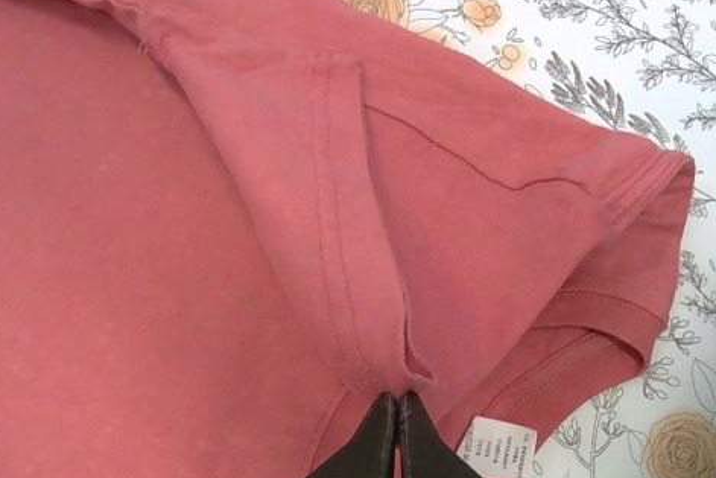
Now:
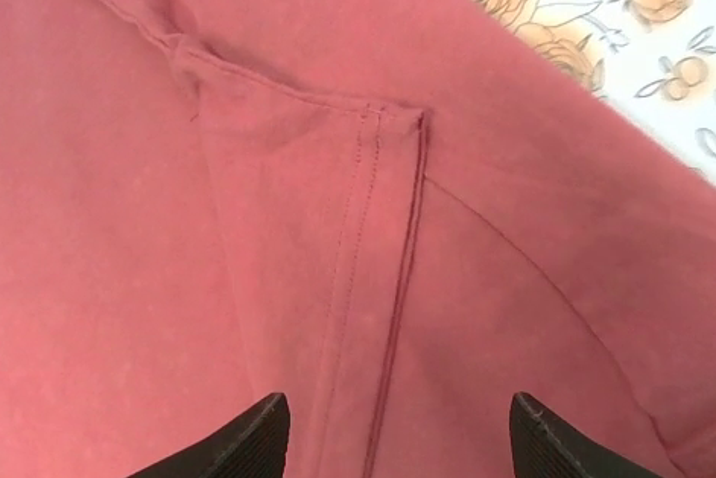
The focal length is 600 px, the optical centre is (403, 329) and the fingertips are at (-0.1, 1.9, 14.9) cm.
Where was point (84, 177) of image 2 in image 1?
[46, 166]
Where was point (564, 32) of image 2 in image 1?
[429, 35]
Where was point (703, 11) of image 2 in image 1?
[508, 19]
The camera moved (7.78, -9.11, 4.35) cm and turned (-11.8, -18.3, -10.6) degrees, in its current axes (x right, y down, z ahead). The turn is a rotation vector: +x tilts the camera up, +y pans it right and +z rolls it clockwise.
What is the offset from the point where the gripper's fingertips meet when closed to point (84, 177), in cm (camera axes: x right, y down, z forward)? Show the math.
Match in image 1: (46, 166)
Lens distortion: small
With the camera's turn undone = (46, 166) rotated by (11.8, 18.3, 10.6) degrees = (295, 7)
Disparity in x = 295 - 84 = 211 px
Pixels from centre = 295 - 403 = -108 px
Depth = (focal length * move right - pixels from centre * move ahead) / disparity = (600 * 7.78 - (-108) * 4.35) / 211 = (4668 - (-469.8)) / 211 = 5137.8 / 211 = 24.3 cm
Right of the camera: about -13.0 cm
Down from the camera: about -6.3 cm
Offset = (right, down, depth) - fingertips = (-13.0, -6.3, 24.3) - (-0.1, 1.9, 14.9) = (-12.9, -8.2, 9.4) cm
Between the fingers? no
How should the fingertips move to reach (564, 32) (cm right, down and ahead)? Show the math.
Match in image 1: (429, 35)
Lens distortion: small
With the camera's turn undone = (429, 35) rotated by (11.8, 18.3, 10.6) degrees = (732, -143)
Disparity in y = -143 - 32 = -175 px
Pixels from centre = -143 - 329 = -472 px
Depth = (focal length * move down - pixels from centre * move ahead) / disparity = (600 * (-9.11) - (-472) * 4.35) / (-175) = (-5466 - (-2053.2)) / (-175) = -3412.8 / (-175) = 19.5 cm
Right of the camera = (x - centre x) * depth / focal length = (564 - 403) * 19.5 / 600 = 5.2 cm
Down from the camera = (y - centre y) * depth / focal length = (32 - 329) * 19.5 / 600 = -9.7 cm
Offset = (right, down, depth) - fingertips = (5.2, -9.7, 19.5) - (-0.1, 1.9, 14.9) = (5.3, -11.6, 4.6) cm
Between the fingers? no
